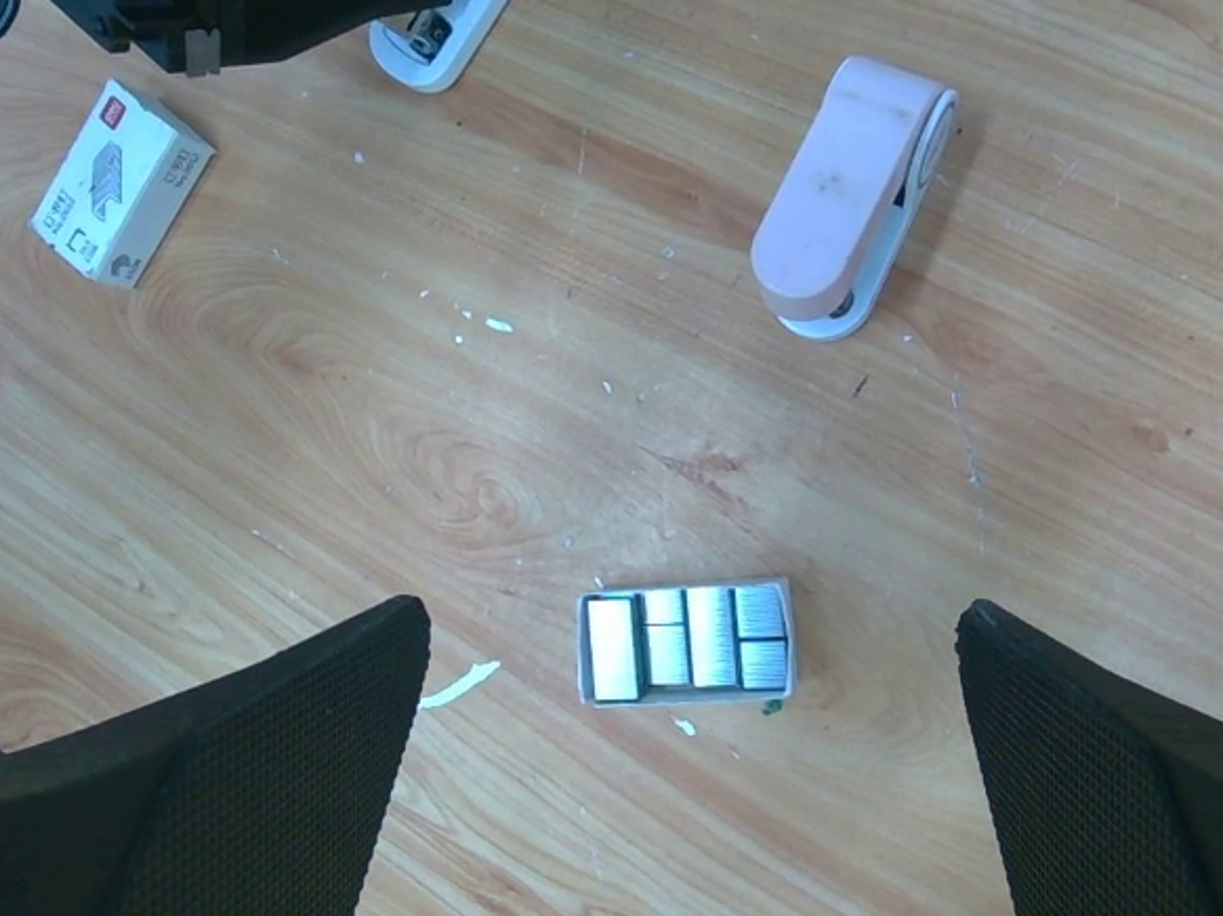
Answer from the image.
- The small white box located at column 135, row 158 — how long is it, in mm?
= 56
